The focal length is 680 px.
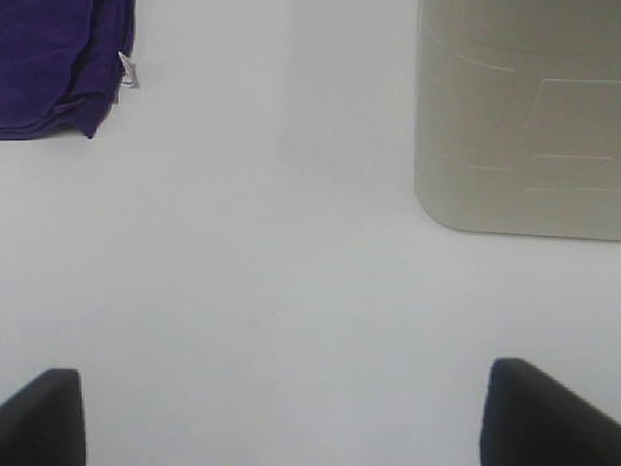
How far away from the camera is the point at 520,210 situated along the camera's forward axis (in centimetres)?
37.9

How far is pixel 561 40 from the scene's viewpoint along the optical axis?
10.89 inches

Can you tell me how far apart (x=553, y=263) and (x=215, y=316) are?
0.192 m

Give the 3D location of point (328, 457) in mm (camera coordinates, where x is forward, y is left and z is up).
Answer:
(333, -9, -109)

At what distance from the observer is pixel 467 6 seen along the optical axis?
0.277 metres

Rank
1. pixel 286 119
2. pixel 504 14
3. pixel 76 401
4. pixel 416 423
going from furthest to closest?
pixel 286 119 → pixel 416 423 → pixel 504 14 → pixel 76 401

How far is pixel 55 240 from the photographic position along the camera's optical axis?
1.319 feet

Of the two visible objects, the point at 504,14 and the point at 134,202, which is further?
the point at 134,202

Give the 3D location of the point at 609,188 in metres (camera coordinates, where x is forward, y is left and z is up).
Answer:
(0.355, -0.151, 0.022)

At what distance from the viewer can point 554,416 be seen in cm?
9.7

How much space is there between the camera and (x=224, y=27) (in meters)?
0.504

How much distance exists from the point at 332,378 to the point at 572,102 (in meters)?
0.174

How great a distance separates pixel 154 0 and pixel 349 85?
0.172m

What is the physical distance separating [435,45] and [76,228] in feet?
0.768

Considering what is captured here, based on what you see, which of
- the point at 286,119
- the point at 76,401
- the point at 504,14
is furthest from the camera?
the point at 286,119

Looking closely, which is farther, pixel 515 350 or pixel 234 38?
pixel 234 38

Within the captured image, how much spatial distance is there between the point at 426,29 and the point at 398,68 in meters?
0.166

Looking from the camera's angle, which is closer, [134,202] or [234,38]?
[134,202]

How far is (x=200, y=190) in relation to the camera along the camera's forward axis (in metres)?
0.423

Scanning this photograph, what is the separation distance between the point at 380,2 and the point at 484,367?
0.958 feet

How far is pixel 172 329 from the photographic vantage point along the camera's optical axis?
37.1 centimetres

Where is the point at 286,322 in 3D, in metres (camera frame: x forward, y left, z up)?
(0.373, 0.013, -0.049)

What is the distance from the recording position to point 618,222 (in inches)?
15.00
